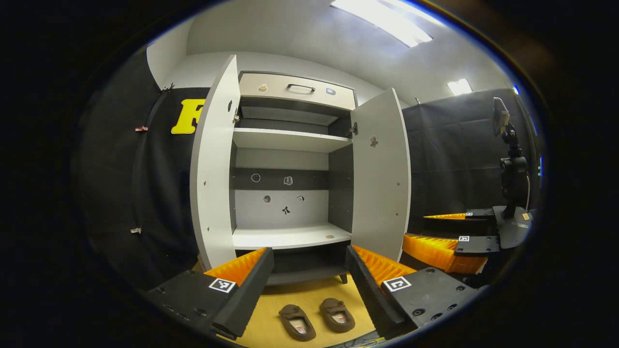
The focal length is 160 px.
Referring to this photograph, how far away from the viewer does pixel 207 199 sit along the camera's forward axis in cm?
23.9

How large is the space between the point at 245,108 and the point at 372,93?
2.169 m

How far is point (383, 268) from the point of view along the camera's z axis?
0.090 metres

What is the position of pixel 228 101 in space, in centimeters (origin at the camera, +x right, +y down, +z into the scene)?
(-21.1, -22.0, 31.9)

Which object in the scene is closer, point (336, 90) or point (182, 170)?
point (336, 90)

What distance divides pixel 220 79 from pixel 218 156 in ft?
0.643

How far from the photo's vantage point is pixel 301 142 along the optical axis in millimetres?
633

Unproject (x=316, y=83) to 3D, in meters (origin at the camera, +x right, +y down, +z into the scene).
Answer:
(0.031, -0.460, 0.571)

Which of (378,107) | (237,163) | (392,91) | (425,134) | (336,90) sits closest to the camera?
(392,91)

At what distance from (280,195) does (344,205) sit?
323 millimetres

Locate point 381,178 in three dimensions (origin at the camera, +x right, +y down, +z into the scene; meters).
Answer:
(0.217, 0.010, 0.428)

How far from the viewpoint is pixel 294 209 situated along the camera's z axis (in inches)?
30.94

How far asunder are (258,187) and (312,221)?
0.351m

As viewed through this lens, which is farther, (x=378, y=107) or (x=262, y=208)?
(x=262, y=208)

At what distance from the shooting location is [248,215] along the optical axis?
70.6 cm

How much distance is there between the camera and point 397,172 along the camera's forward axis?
0.361 metres

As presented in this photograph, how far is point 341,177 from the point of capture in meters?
0.710

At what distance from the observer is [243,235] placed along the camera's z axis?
547 millimetres

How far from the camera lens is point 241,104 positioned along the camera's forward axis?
0.541 m

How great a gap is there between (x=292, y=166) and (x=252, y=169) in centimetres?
20.4

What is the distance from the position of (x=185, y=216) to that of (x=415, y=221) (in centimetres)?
165.0

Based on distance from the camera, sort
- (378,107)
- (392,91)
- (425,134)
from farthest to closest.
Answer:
1. (425,134)
2. (378,107)
3. (392,91)

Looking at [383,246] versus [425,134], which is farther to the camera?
[425,134]
